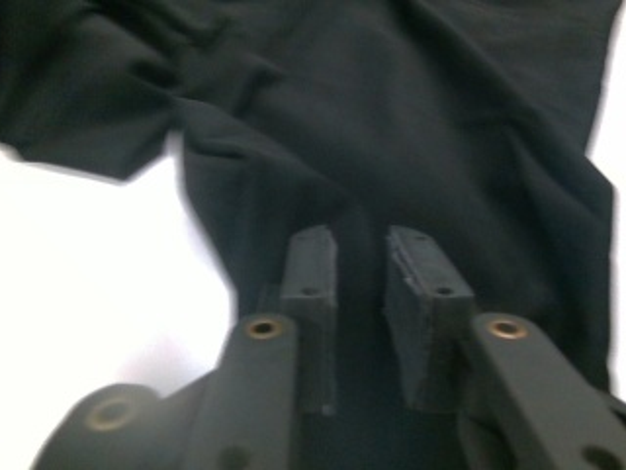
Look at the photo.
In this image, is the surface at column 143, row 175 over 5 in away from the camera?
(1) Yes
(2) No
1
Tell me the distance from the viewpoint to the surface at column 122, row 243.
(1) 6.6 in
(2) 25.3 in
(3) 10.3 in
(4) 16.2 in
1
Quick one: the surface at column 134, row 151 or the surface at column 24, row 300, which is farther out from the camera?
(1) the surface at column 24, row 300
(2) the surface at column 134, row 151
2
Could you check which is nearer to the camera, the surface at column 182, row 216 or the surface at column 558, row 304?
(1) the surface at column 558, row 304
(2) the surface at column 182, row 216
1
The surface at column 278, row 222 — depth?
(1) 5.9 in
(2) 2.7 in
1
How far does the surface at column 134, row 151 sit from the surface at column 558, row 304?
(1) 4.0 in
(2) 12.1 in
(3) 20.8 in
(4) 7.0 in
4
